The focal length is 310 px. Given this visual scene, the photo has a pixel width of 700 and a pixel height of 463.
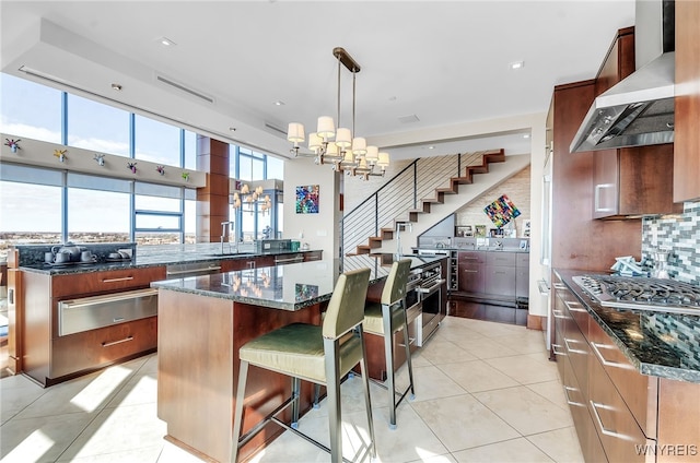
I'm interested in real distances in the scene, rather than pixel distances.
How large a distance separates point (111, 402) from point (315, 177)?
4340mm

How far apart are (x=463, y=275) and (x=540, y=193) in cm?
244

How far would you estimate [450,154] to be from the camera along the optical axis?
21.8 feet

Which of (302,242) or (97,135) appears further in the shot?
(97,135)

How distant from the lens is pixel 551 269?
2969mm

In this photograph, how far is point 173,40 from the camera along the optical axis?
265cm

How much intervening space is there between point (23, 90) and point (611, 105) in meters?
8.86

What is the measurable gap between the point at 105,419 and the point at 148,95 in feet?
9.89

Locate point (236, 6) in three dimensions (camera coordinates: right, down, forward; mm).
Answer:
(-824, -1645, 2238)

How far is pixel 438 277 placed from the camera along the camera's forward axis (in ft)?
12.1

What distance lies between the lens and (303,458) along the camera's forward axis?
5.45ft

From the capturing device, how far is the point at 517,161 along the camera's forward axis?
611cm

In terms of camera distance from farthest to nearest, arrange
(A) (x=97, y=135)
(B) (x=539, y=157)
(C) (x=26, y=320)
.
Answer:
(A) (x=97, y=135) → (B) (x=539, y=157) → (C) (x=26, y=320)

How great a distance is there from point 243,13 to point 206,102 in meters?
1.61

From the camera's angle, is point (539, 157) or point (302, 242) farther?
point (302, 242)

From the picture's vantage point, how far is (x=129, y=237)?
310 inches

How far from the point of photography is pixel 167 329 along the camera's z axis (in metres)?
1.83

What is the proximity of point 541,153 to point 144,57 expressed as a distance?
4.69 meters

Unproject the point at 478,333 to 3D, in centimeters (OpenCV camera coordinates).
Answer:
(160, 127, 382)

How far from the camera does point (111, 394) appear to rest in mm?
2291

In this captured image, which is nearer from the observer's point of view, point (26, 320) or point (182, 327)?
point (182, 327)

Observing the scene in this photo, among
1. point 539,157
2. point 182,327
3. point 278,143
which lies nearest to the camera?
point 182,327

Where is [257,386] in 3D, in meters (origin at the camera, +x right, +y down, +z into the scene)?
(-0.51, 0.85, 1.69)
